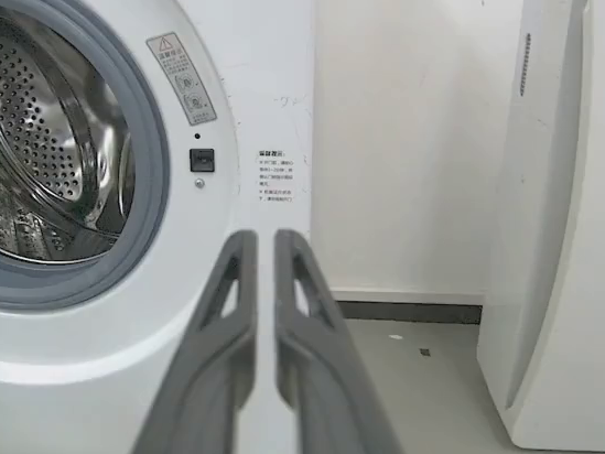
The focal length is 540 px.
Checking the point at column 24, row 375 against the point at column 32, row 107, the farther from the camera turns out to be the point at column 32, row 107.
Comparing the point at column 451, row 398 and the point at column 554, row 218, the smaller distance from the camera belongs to the point at column 554, row 218.
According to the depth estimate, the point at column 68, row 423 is 58.5cm from the camera.
